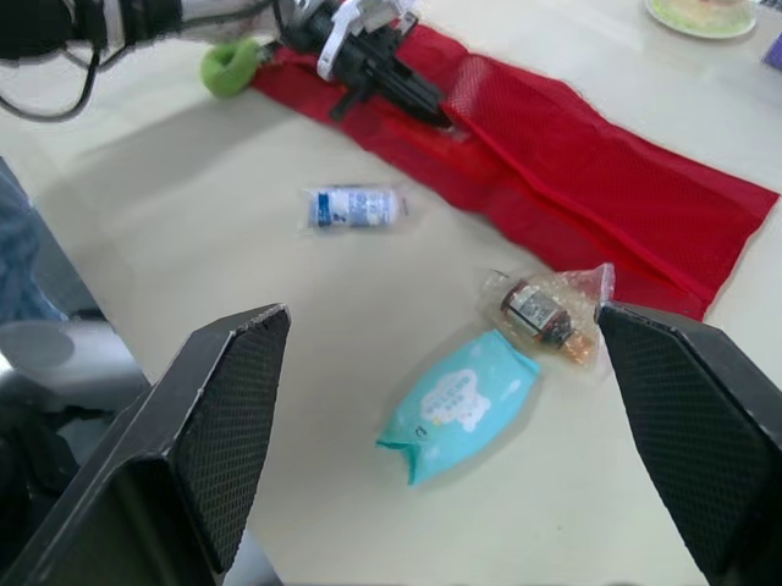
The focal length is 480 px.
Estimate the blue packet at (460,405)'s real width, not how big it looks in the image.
0.052 m
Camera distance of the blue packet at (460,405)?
0.261 m
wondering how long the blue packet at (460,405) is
0.089 m
